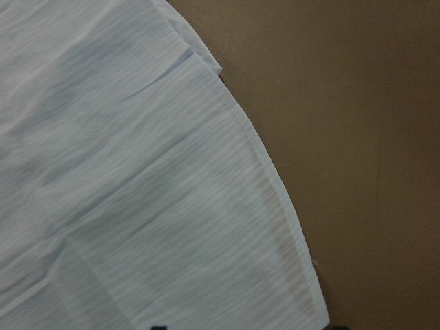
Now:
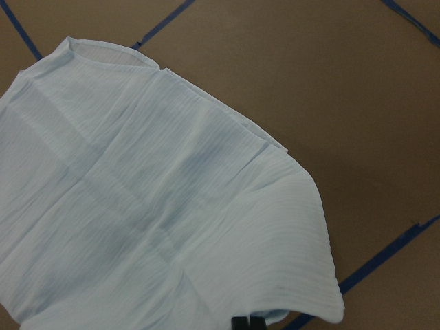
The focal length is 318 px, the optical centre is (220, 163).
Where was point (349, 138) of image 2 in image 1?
out of view
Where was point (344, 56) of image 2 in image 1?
out of view
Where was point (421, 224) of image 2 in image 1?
out of view
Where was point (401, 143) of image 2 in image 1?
out of view
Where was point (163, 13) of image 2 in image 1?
out of view
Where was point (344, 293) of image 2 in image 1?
out of view
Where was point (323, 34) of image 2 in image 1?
out of view
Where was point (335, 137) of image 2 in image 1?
out of view
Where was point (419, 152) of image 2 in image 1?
out of view
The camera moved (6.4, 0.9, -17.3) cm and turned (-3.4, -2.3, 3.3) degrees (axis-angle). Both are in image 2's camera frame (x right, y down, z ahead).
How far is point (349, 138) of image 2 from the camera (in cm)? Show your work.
In image 1: out of view, so can't triangulate
Depth by eye ≈ 35.9 cm
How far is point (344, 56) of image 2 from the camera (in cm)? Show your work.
In image 1: out of view, so can't triangulate
Depth by eye ≈ 38.0 cm
